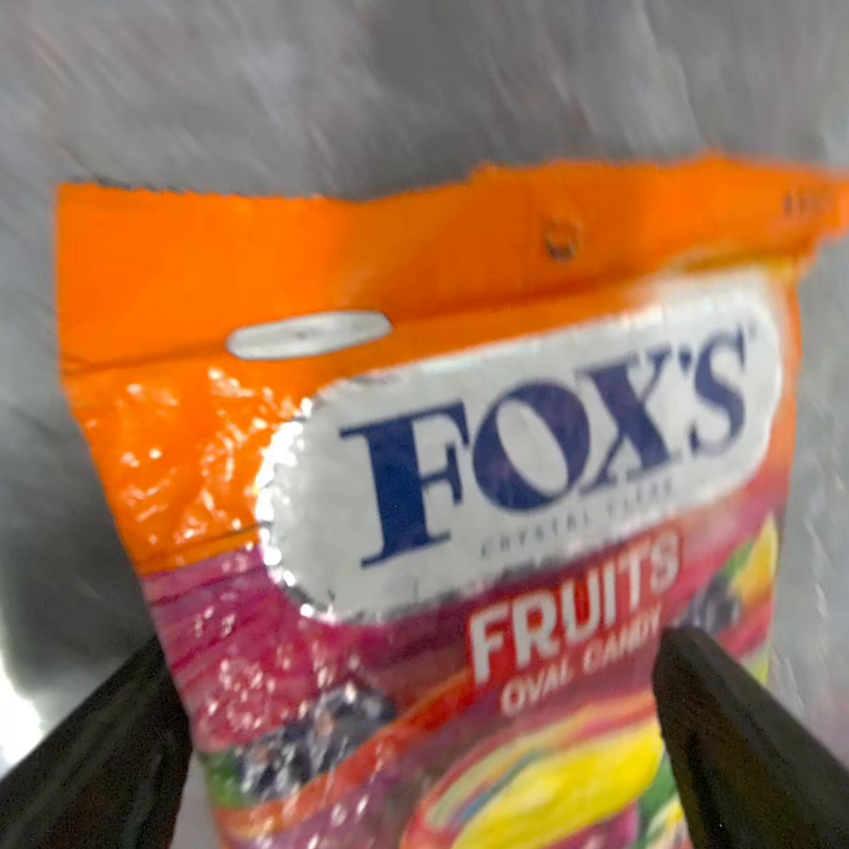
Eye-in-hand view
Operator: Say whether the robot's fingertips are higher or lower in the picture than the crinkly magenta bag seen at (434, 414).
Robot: In the picture, the robot's fingertips appear lower than the crinkly magenta bag seen at (434, 414).
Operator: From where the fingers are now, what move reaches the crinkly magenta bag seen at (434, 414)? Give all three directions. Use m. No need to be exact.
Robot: Head 0.00 m to the right, 0.04 m up and 0.00 m forward.
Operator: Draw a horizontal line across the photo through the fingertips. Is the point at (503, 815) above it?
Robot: No.
